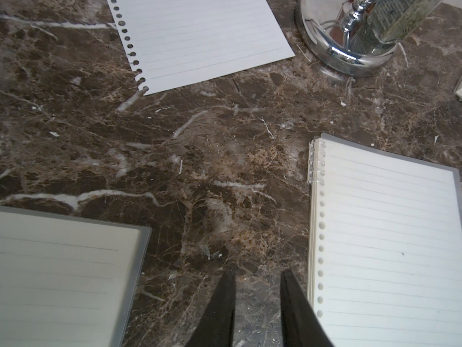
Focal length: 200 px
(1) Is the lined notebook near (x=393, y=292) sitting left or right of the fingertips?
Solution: right
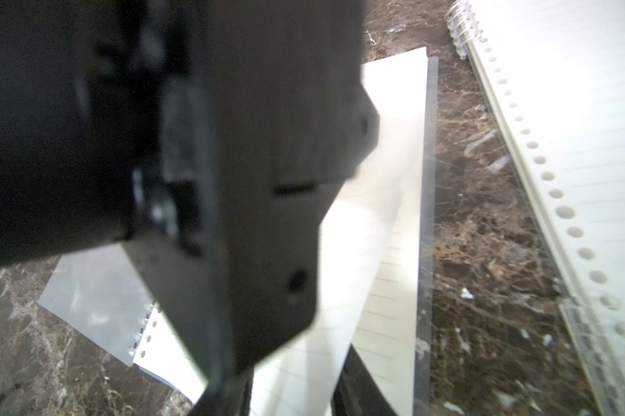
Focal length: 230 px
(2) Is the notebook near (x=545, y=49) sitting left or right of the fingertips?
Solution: right
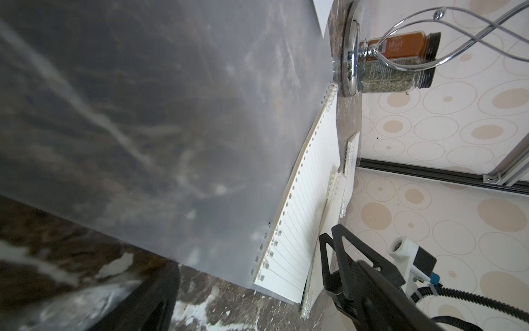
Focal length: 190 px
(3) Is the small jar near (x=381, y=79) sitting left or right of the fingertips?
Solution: right
